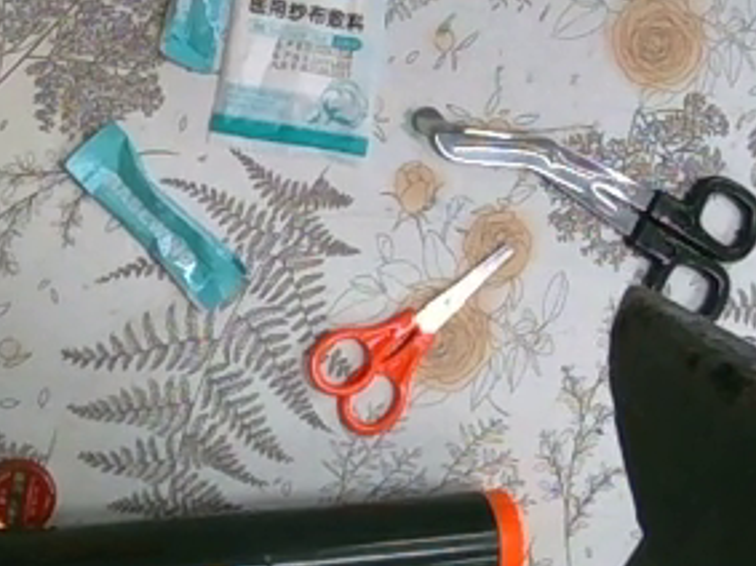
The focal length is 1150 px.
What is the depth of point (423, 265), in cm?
43.9
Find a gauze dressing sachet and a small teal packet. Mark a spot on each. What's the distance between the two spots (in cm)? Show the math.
Gauze dressing sachet: pixel (308, 38), depth ≈ 43.2 cm
Small teal packet: pixel (166, 230), depth ≈ 42.0 cm
Offset across the image ≈ 8.8 cm
Depth offset = 43.2 − 42.0 = 1.2 cm
Total distance = √(offset across the image² + depth offset²) = √(8.8² + 1.2²) = 8.9 cm
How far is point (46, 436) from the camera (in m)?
0.41
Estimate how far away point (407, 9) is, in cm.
44.3
